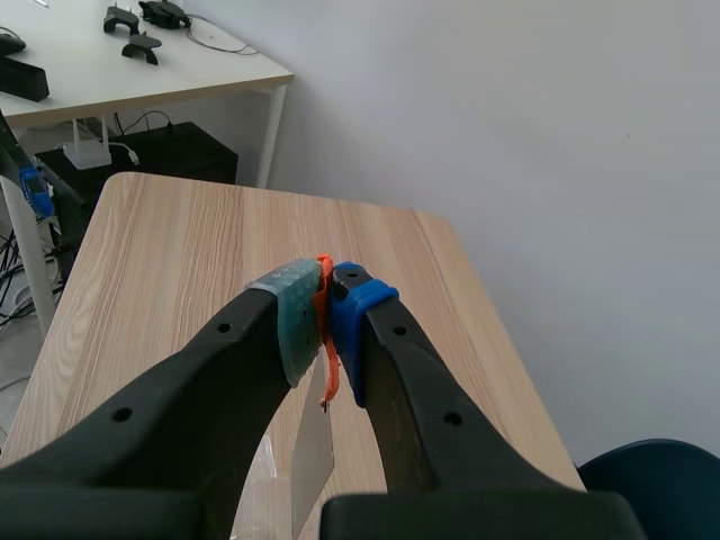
depth of the point at x=429, y=197
About 110.7 cm.
Please report the distance between the lens and the point at x=372, y=53.
About 102.4 cm.
How much distance separates the camera from the point at x=644, y=98?
About 77.0 cm.
distance from the point at x=164, y=42 to the point at x=155, y=354?
About 92.9 cm.
